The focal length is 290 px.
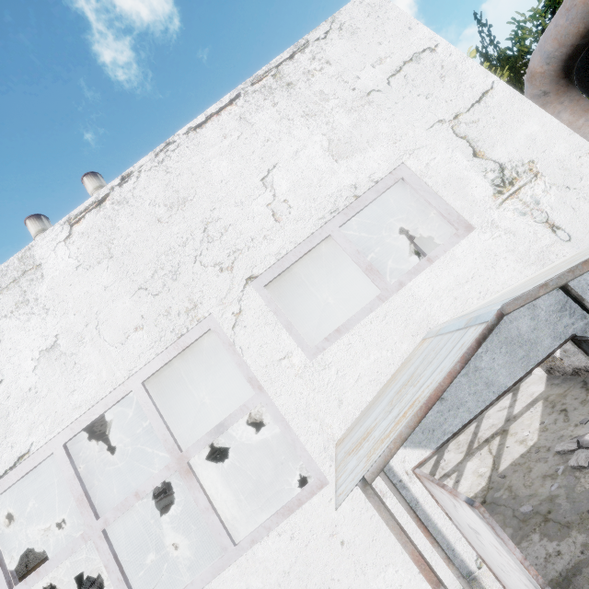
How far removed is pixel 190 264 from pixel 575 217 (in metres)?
4.98

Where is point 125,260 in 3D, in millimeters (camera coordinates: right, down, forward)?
(-2477, -493, 4320)

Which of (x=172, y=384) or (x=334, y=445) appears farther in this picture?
(x=172, y=384)

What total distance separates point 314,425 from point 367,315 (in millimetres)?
1477

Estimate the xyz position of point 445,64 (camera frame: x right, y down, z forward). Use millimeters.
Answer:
(2231, -3384, 4340)

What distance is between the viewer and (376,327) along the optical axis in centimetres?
363

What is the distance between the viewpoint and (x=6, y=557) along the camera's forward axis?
147 inches

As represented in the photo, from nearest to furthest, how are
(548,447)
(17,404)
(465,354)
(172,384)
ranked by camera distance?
1. (465,354)
2. (17,404)
3. (548,447)
4. (172,384)

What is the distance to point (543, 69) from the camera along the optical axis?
424 centimetres

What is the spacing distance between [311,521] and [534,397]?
22.7 feet

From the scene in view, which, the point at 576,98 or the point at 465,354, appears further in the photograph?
the point at 576,98

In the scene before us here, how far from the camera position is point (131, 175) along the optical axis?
15.3ft

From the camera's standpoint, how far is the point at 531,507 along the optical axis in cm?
460

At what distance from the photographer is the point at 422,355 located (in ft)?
9.30

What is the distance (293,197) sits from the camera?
418cm

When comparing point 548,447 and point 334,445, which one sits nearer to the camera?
point 334,445

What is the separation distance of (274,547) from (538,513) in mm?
4130

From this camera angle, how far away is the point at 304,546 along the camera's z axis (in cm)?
321

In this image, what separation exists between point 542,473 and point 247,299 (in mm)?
5848

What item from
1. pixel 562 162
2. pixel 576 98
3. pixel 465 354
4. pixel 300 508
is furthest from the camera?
pixel 576 98

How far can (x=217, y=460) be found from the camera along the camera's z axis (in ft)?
41.8

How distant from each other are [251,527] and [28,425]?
7915 mm

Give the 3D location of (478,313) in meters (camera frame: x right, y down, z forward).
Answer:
(1.43, 0.15, 2.29)
